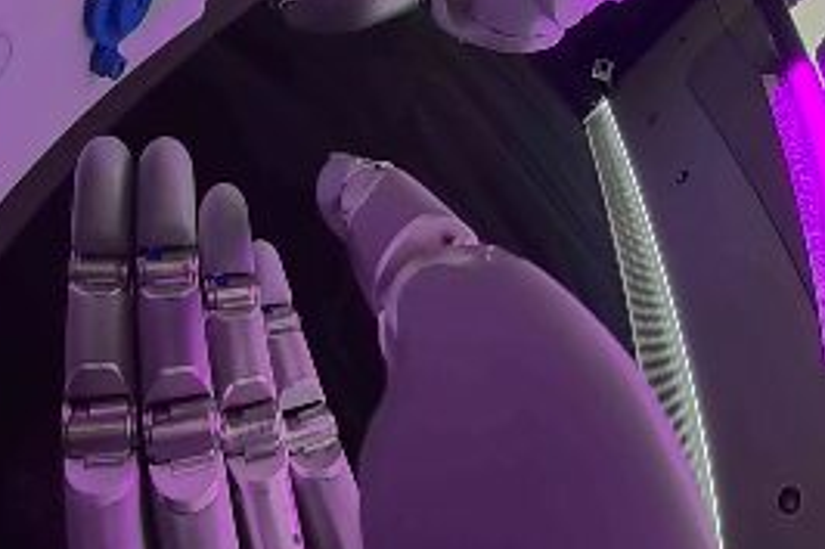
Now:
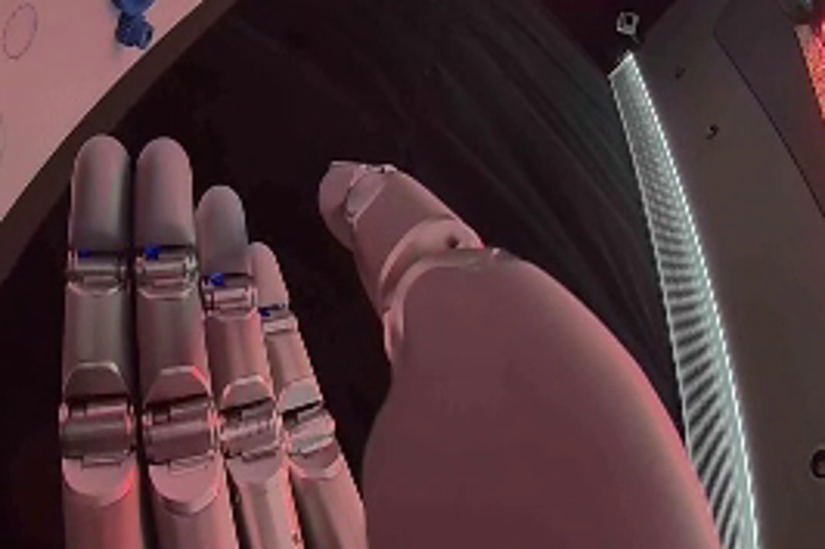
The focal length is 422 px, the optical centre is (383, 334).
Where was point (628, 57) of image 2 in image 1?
[602, 103]
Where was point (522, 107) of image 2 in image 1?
[495, 149]
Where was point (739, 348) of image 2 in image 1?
[707, 391]
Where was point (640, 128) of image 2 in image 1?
[612, 172]
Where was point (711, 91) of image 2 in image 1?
[683, 137]
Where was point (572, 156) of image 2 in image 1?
[544, 199]
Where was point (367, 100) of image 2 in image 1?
[341, 138]
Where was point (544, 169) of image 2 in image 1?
[515, 211]
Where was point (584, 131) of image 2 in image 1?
[557, 175]
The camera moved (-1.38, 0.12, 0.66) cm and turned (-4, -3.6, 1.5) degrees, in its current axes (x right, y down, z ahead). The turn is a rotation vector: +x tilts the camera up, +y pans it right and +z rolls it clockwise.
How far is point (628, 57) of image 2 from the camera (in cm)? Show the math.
In image 1: (602, 103)
Lens distortion: too large to triangulate
Depth ≈ 240.0 cm
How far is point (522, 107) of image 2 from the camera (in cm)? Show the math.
In image 1: (495, 149)
Lens distortion: too large to triangulate
Depth ≈ 142.1 cm
